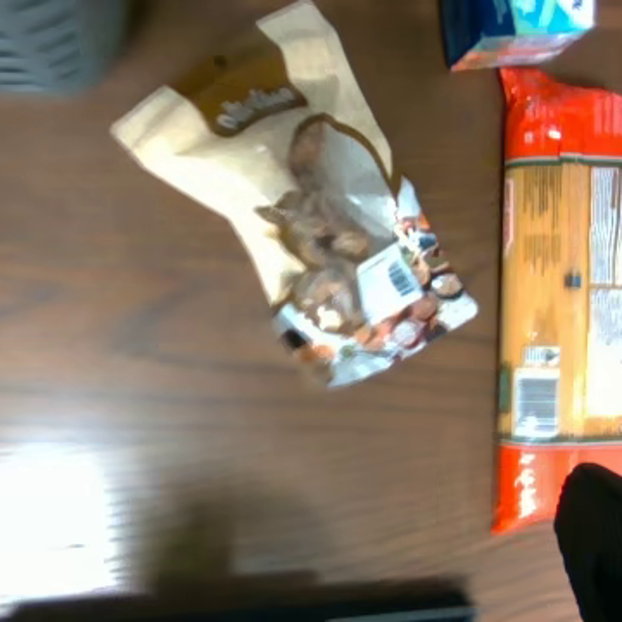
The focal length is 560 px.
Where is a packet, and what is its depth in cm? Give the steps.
Pixel: (256, 135)
Edge pixels: (208, 59), (410, 355)
Span in pixels = sqrt((410 - 208)**2 + (355 - 59)**2) = 358 px
Physical span ~ 21.8 cm
Distance from the camera = focal length * physical span / span in pixels = 560 * 21.8 / 358 = 34.1 cm
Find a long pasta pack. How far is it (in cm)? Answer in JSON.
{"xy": [567, 294], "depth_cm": 35.5}
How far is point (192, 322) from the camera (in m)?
0.353
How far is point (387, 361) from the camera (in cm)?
34.3
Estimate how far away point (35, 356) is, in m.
0.340
